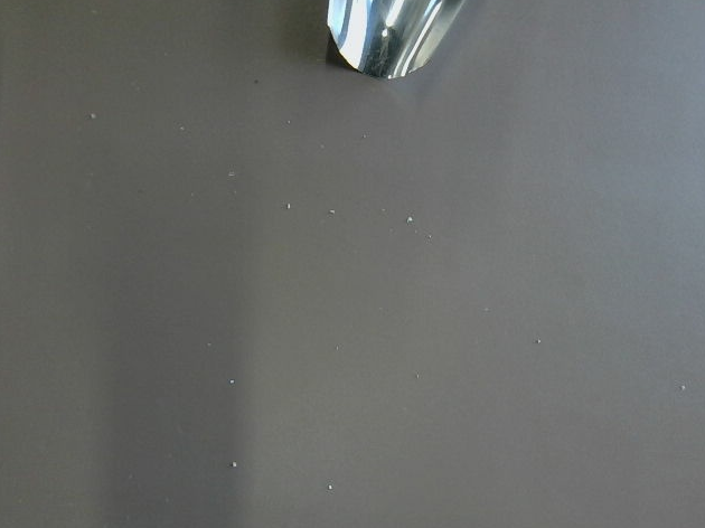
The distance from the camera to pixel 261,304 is 14 in.
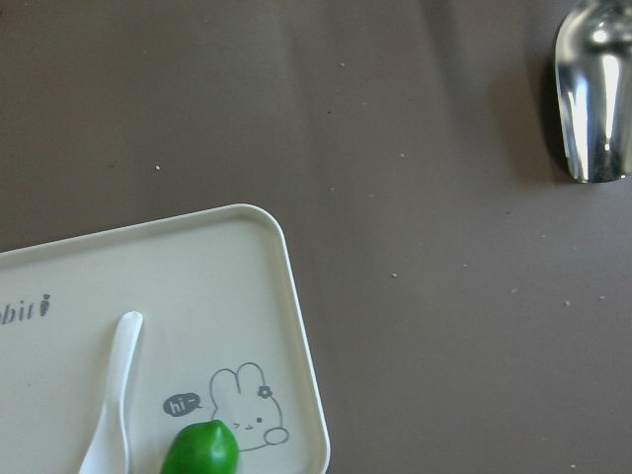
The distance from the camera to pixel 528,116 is 15 in.
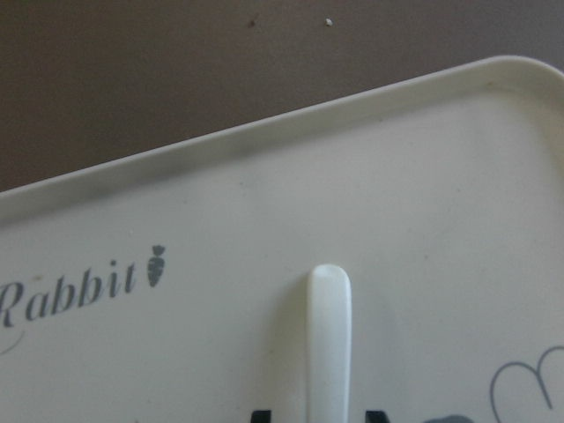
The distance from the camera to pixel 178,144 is 7 in.
